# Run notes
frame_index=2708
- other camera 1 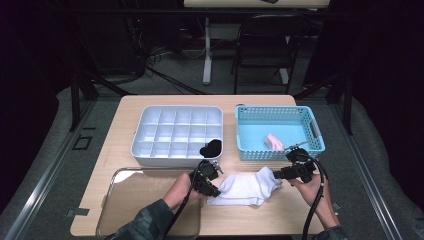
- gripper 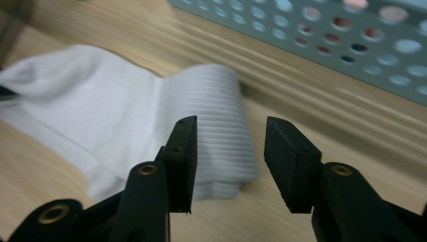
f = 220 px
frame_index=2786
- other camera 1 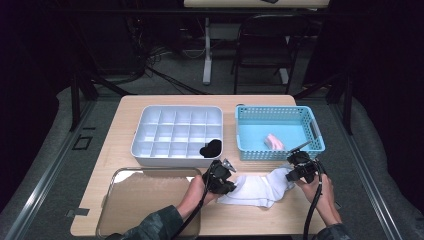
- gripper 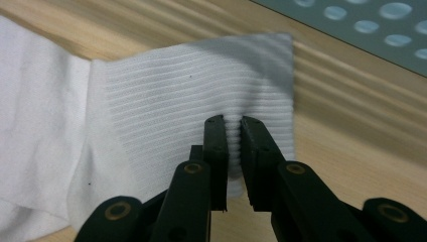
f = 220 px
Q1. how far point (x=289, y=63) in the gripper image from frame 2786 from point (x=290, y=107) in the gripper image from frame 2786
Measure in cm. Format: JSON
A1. {"value_cm": 2.3}

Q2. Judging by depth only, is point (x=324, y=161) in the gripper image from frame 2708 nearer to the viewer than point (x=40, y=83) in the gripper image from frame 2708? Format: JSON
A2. {"value": true}

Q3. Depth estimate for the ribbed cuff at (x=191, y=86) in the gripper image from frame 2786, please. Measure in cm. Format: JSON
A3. {"value_cm": 9.9}

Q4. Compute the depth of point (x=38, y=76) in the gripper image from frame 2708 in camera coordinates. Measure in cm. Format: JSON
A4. {"value_cm": 18.8}

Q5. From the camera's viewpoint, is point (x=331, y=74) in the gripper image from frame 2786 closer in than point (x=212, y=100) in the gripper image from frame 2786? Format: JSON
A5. {"value": false}

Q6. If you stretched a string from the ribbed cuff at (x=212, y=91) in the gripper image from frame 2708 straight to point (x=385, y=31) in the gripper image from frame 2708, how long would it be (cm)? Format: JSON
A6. {"value_cm": 10.0}

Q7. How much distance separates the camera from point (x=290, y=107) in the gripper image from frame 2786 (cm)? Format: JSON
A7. {"value_cm": 11.4}

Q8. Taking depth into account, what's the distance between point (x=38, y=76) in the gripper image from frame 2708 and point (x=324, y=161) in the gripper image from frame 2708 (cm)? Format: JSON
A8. {"value_cm": 24.0}

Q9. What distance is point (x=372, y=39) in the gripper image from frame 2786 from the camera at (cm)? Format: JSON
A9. {"value_cm": 10.5}

